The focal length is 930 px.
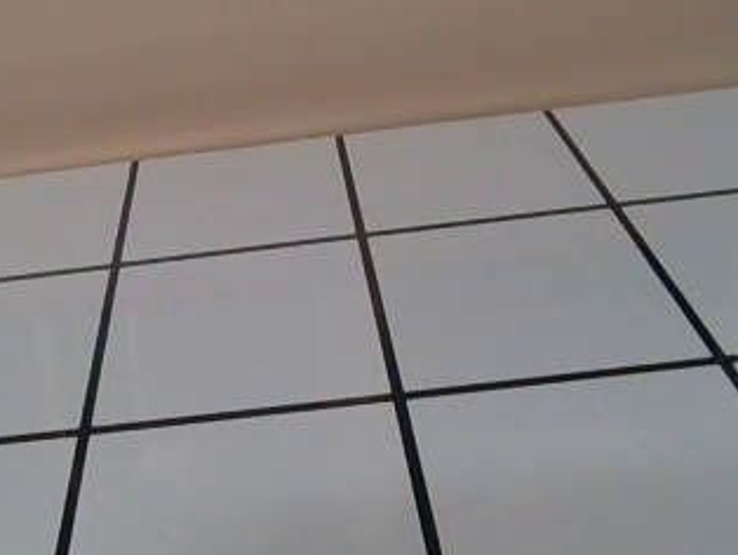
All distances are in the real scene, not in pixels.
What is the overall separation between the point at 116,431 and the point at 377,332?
95 mm

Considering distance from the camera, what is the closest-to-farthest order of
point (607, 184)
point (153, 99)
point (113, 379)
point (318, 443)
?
point (318, 443)
point (113, 379)
point (607, 184)
point (153, 99)

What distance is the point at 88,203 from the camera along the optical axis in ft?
1.360

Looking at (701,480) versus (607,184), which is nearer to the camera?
(701,480)

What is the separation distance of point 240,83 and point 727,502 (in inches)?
12.41

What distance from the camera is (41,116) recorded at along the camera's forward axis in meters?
0.467

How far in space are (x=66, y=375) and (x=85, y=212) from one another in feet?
0.392

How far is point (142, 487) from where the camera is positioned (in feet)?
0.859

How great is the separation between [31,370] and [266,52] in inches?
8.76

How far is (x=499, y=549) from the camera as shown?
24.0 centimetres

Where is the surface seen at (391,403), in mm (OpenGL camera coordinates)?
(7, -39, -290)

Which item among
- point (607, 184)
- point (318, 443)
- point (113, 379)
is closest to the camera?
point (318, 443)

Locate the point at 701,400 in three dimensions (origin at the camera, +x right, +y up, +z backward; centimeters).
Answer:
(9.7, -3.7, -28.4)

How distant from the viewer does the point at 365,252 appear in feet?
1.196

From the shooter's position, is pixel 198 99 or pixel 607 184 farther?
pixel 198 99

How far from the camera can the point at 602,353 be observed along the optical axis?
0.305 m

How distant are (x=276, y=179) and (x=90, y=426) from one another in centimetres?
17.0

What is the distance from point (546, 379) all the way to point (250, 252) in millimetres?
133

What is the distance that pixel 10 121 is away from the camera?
46.5 centimetres

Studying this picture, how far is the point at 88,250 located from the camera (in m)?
0.380

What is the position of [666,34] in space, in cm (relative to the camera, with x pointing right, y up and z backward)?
(14.8, 12.1, -49.4)

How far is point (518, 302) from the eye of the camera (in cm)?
33.1

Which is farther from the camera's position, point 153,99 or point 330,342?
point 153,99
